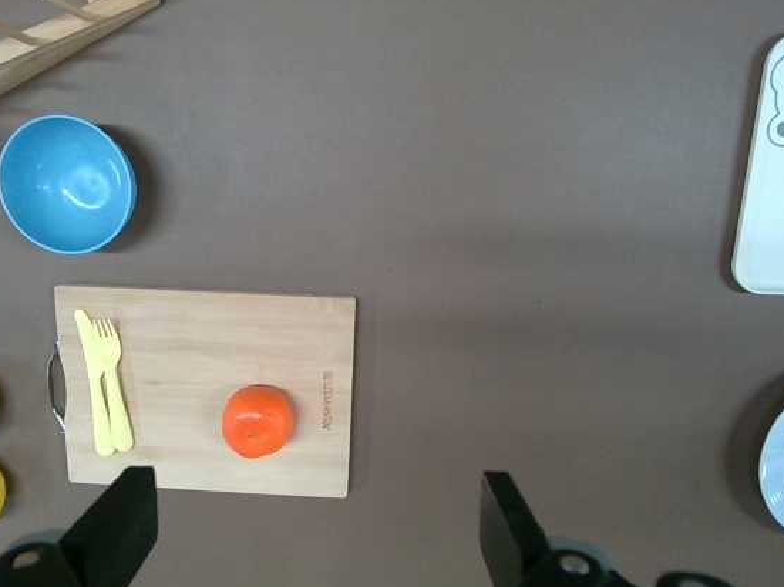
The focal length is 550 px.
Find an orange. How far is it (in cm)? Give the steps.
Location: (256, 422)
Opposite edges: (222, 421), (293, 421)
Size in pixels = 293 - 222 = 71 px
Physical size ≈ 7.4 cm
Depth = focal length · physical size / size in pixels = 550 · 7.4 / 71 = 57.3 cm
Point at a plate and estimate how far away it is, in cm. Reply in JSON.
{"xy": [781, 471], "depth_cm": 61.5}
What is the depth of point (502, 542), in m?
0.127
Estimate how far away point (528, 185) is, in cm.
57.9
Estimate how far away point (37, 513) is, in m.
0.669
